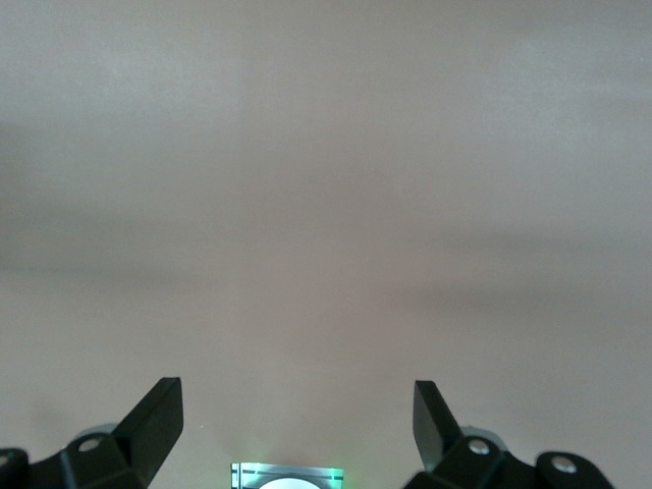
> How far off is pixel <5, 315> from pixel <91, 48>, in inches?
Estimated: 16.9 in.
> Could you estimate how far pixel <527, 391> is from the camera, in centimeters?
Around 62.8 cm.
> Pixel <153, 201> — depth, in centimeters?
55.9 cm from the camera.
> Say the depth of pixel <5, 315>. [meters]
0.611 m or so.
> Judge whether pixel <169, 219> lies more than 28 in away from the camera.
No
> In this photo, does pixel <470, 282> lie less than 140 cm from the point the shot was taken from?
Yes
